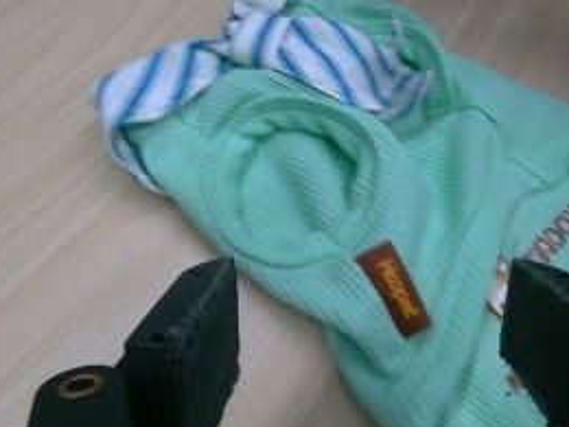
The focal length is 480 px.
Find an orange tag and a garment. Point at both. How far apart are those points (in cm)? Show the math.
Orange tag: pixel (392, 287), depth ≈ 15.0 cm
Garment: pixel (478, 187), depth ≈ 17.6 cm
Difference in the image plane ≈ 5.0 cm
Depth difference = 17.6 - 15.0 = 2.6 cm
Straight-line distance = sqrt(difference in the image plane^2 + depth difference^2) = sqrt(5.0^2 + 2.6^2) = 5.6 cm
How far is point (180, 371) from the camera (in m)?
0.068
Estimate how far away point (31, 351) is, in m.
0.153
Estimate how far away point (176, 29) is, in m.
0.229
